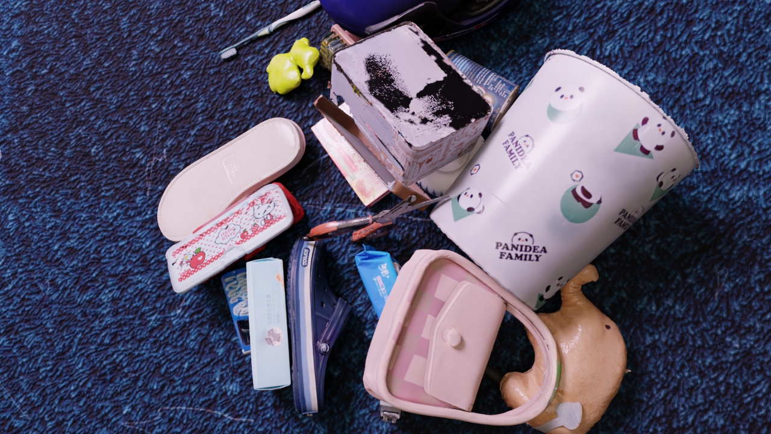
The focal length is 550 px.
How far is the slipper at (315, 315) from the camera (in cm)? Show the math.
Edge pixels: (315, 241), (315, 413)
Real size across the view ≈ 24.2 cm
Apparent size = 413 - 241 = 172 px
Depth = focal length · real size / apparent size = 550 · 24.2 / 172 = 77.4 cm
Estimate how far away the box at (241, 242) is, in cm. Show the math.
Edge pixels: (169, 277), (294, 197)
Real size across the view ≈ 21.4 cm
Apparent size = √((294 - 169)² + (277 - 197)²) = 148 px
Depth = focal length · real size / apparent size = 550 · 21.4 / 148 = 79.5 cm
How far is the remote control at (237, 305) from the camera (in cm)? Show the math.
Edge pixels: (236, 269), (244, 354)
Real size across the view ≈ 12.7 cm
Apparent size = √((244 - 236)² + (354 - 269)²) = 85 px
Depth = focal length · real size / apparent size = 550 · 12.7 / 85 = 82.2 cm
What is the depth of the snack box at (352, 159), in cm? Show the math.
Edge pixels: (318, 122), (378, 201)
Real size across the view ≈ 15.0 cm
Apparent size = √((378 - 318)² + (201 - 122)²) = 99 px
Depth = focal length · real size / apparent size = 550 · 15.0 / 99 = 83.3 cm
